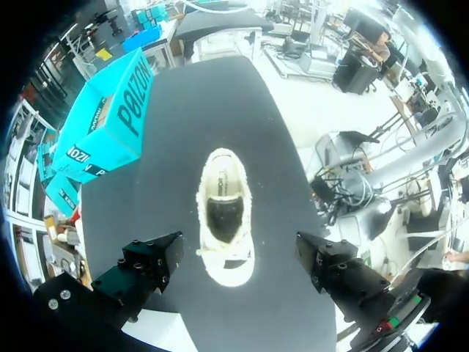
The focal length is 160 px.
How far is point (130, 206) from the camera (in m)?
0.310
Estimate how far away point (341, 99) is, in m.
1.399
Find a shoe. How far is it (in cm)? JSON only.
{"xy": [218, 185], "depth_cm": 30.3}
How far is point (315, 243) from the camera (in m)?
0.079
